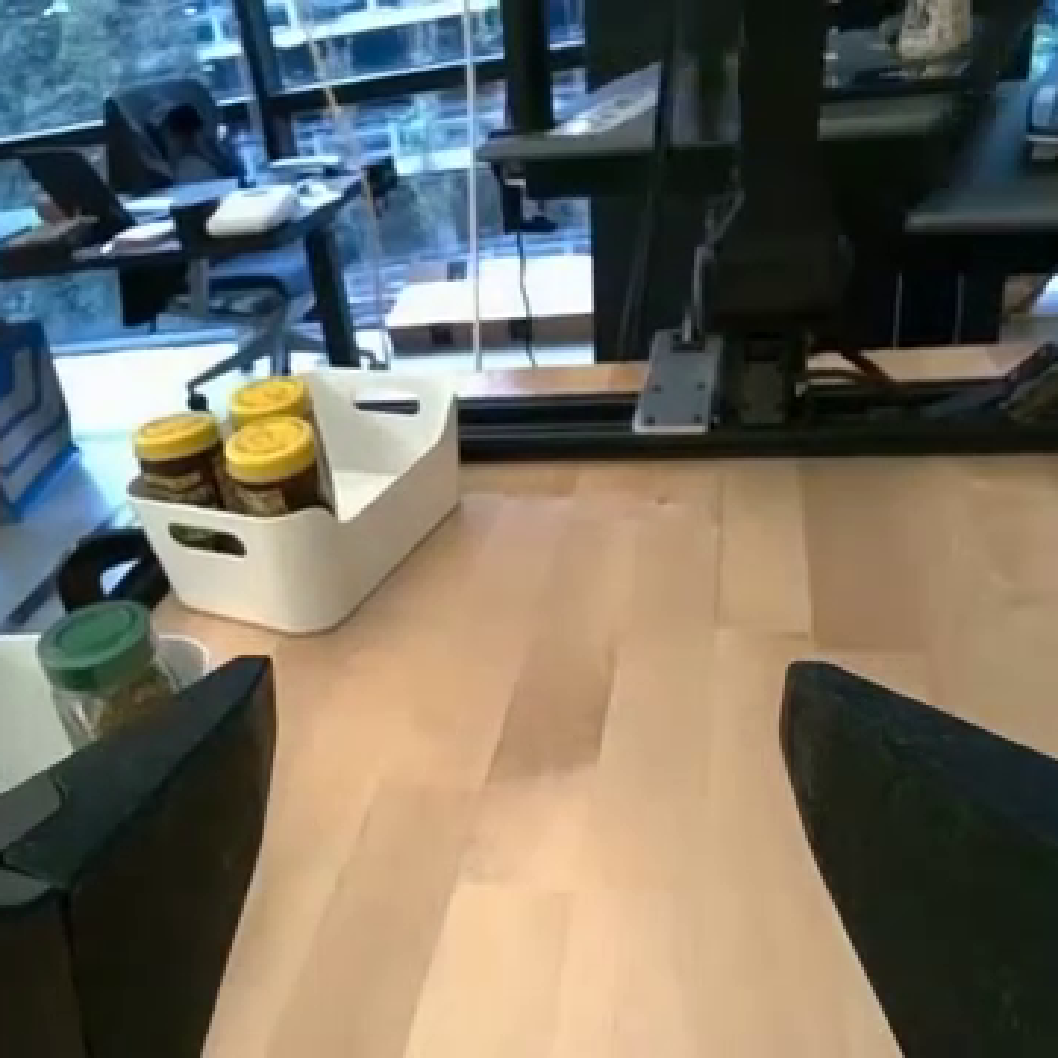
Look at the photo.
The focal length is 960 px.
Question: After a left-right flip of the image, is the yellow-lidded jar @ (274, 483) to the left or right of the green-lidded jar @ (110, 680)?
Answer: left

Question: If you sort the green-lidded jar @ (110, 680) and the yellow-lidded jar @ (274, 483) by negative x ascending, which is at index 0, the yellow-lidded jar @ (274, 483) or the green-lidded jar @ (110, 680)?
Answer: the yellow-lidded jar

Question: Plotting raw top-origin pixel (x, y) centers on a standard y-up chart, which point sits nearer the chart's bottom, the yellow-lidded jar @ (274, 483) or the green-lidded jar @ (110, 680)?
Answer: the yellow-lidded jar

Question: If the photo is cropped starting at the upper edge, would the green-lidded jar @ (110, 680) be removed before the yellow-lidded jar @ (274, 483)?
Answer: no

